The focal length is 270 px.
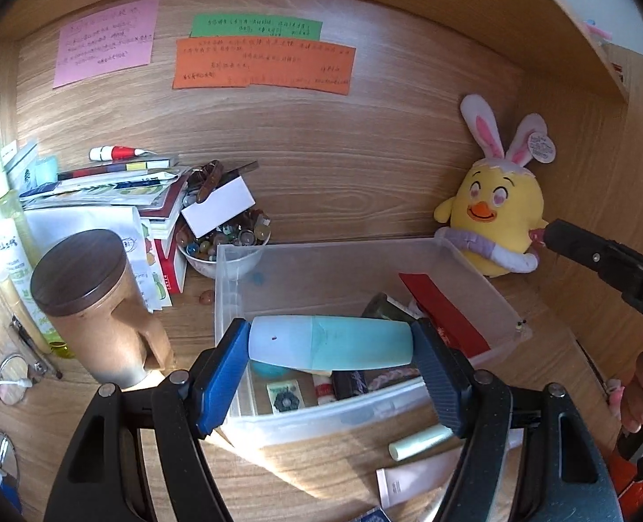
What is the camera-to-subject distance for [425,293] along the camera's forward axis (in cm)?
28.0

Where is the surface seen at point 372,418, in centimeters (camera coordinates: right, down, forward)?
(3.9, 12.5, 18.8)

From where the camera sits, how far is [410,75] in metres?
0.29

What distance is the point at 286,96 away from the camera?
0.27 metres

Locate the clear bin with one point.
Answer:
(487, 285)

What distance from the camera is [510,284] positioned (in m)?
0.37

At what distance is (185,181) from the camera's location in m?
0.27

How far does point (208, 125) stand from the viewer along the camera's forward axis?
26.7 centimetres

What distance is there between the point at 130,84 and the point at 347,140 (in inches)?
11.16

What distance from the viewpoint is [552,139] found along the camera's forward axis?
0.928ft

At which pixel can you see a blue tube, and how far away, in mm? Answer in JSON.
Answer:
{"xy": [330, 342], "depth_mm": 109}

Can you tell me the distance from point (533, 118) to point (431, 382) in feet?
1.49

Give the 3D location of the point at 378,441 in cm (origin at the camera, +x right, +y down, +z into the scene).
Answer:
(4.4, 14.5, 18.2)

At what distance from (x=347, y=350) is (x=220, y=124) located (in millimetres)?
283

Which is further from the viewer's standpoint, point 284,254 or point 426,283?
point 426,283

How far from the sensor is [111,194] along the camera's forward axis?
0.561 ft

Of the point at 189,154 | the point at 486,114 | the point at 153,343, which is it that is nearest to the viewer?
the point at 153,343

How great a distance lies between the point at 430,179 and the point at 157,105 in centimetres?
40.1

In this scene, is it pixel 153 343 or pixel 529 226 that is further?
pixel 529 226
